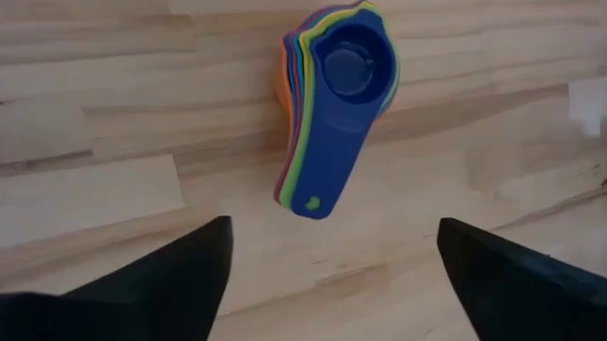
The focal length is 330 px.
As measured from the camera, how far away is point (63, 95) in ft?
0.721

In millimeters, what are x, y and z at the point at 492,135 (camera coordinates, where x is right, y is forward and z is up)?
(196, 332, 37)

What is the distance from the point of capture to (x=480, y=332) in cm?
8.2

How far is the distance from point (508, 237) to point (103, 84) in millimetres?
407

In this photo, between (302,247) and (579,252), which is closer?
(302,247)

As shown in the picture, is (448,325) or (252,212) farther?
(448,325)

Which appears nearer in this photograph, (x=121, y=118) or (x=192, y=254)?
(x=192, y=254)

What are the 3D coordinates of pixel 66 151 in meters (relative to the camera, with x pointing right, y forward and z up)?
(-0.160, 0.223, 0.013)

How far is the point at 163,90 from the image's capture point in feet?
0.780

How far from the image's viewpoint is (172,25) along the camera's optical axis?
23.6 cm

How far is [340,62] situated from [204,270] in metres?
0.168

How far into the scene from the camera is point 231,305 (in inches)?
10.40

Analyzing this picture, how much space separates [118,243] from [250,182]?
0.104 meters

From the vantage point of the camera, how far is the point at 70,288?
22.9 centimetres

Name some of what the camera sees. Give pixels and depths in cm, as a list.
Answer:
- blue top cup [344, 75]: 21.4 cm

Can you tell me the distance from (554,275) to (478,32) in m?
0.319

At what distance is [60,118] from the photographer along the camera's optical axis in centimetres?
22.0

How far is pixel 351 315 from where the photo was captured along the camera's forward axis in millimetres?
298
